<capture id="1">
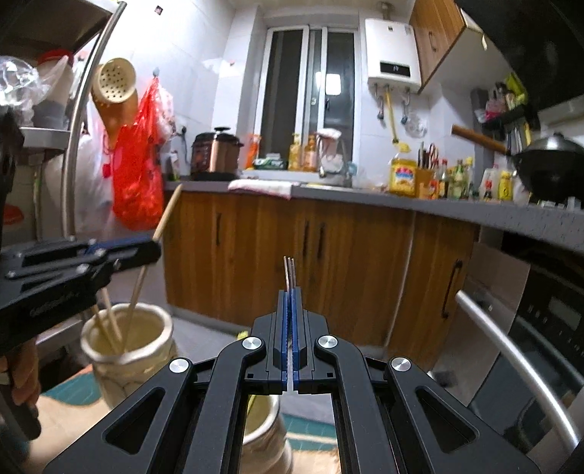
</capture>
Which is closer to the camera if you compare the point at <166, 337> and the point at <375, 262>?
I'd say the point at <166, 337>.
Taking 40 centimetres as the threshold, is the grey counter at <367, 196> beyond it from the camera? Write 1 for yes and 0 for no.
1
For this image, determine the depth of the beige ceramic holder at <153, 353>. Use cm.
It's about 12.2 centimetres away.
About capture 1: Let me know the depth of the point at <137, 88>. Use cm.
It's roughly 74.1 centimetres from the lens.
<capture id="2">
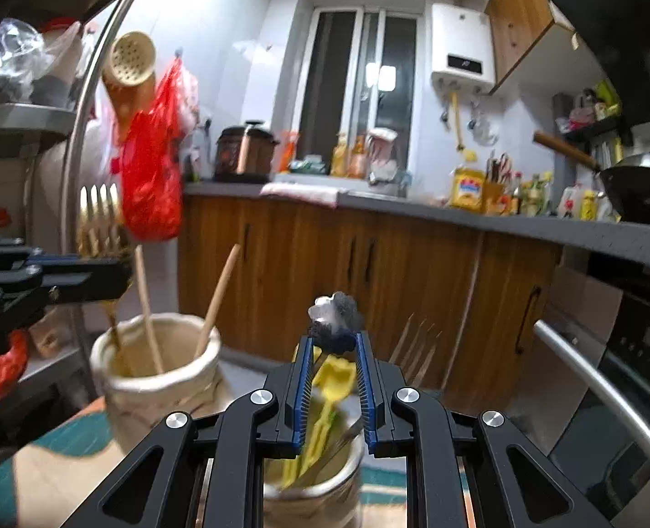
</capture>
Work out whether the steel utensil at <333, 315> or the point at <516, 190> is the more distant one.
My answer is the point at <516, 190>.
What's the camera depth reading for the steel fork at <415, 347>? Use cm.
Maybe 97.3 centimetres.
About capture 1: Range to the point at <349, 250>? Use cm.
Somewhere near 94.0 centimetres.
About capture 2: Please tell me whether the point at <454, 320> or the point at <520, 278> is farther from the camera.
The point at <454, 320>.
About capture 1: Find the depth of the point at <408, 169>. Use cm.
115.5 centimetres from the camera.
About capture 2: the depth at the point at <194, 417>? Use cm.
I'd say 12.1 centimetres.
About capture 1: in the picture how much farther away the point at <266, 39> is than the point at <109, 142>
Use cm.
Approximately 87.6 centimetres.
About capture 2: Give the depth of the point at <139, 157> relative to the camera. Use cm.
Roughly 68.7 centimetres from the viewpoint.
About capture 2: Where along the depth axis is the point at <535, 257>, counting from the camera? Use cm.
Roughly 47.1 centimetres from the viewpoint.
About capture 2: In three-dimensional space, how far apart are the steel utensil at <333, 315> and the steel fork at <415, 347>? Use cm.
I get 95.3 centimetres.
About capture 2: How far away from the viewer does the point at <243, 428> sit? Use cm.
I'd estimate 6.2 centimetres.
